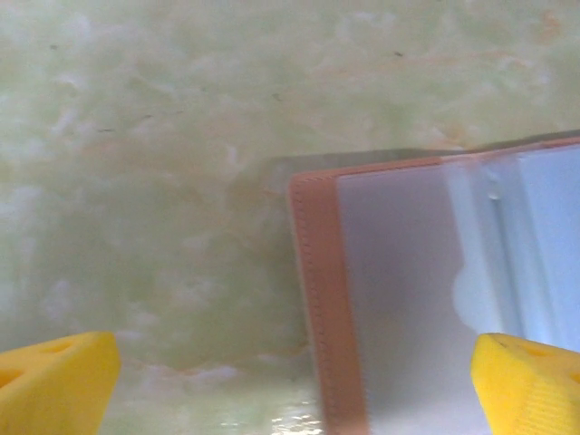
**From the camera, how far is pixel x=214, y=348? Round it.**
13 cm

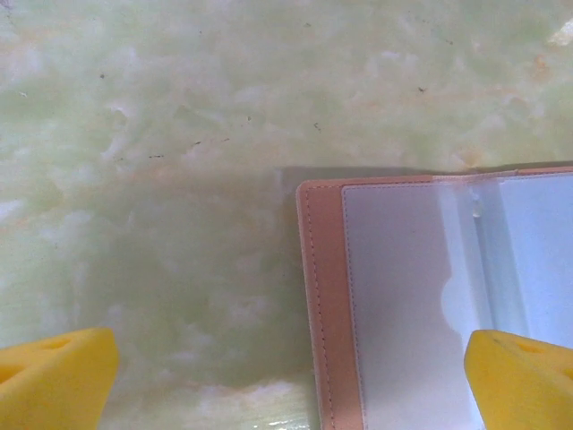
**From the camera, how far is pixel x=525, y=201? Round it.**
15 cm

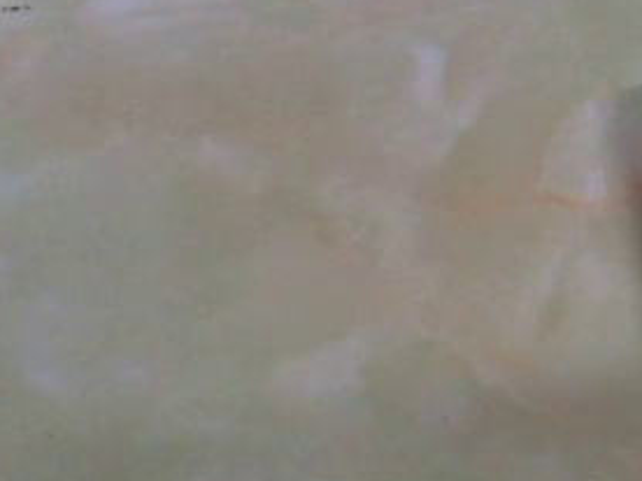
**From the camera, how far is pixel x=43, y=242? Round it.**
11 cm

